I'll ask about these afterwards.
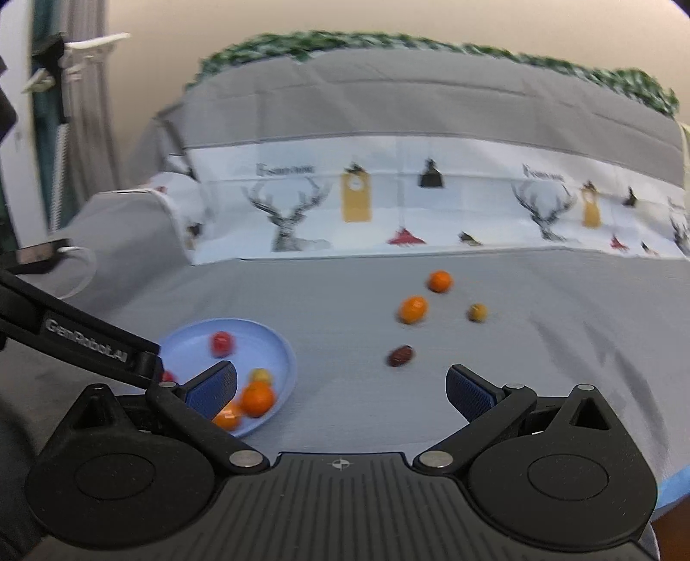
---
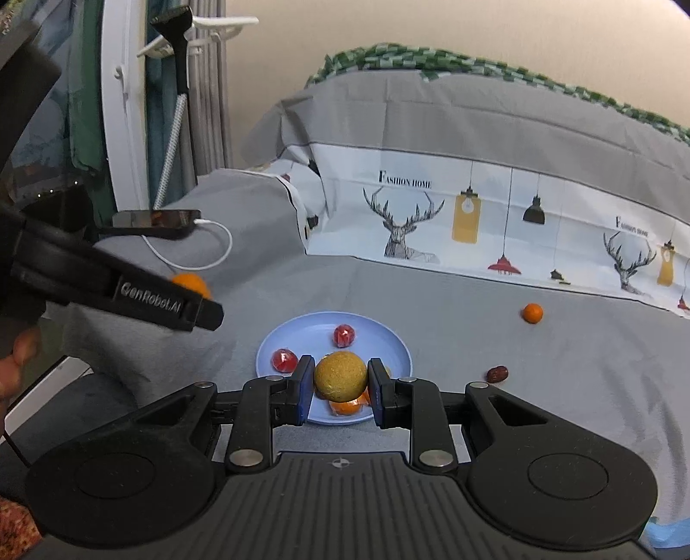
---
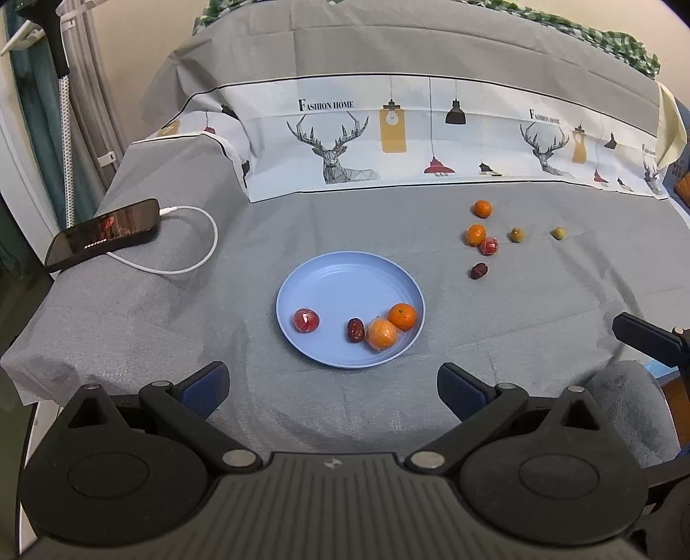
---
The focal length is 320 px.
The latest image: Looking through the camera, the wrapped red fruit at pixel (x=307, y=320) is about 40.4 cm away.
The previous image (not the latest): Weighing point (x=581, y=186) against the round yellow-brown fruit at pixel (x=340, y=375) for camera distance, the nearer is the round yellow-brown fruit at pixel (x=340, y=375).
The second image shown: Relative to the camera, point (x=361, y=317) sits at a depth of 47.7 cm.
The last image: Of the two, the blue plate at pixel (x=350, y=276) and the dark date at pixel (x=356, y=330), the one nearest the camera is the dark date.
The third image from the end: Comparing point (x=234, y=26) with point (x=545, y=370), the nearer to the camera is point (x=545, y=370).
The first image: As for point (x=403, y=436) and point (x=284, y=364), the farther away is point (x=284, y=364).
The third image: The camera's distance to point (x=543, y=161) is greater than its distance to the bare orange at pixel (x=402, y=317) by 33.3 cm.
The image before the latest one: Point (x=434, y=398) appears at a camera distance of 8.5 cm.
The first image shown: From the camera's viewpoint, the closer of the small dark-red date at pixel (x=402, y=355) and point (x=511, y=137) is the small dark-red date at pixel (x=402, y=355).
